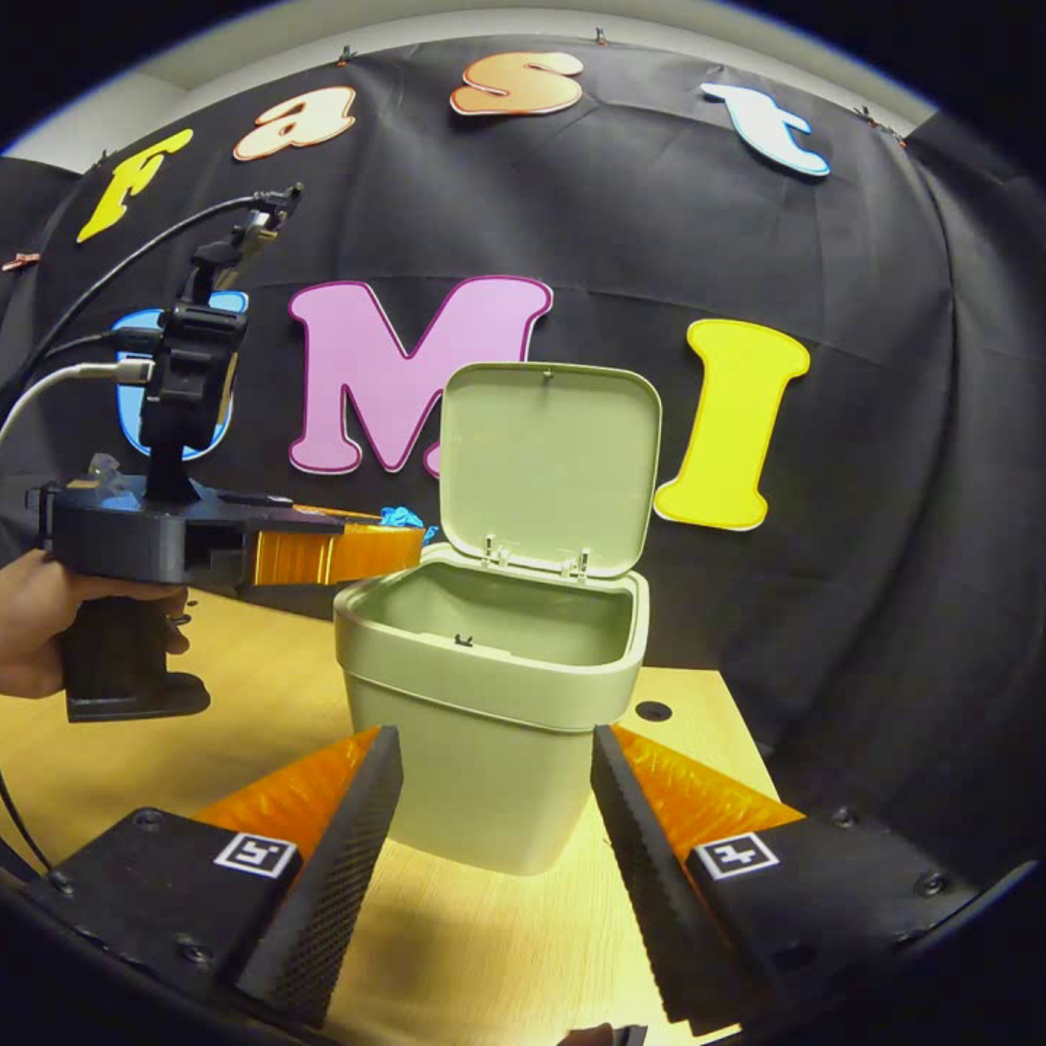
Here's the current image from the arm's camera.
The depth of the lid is 399mm.
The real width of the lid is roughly 194mm.
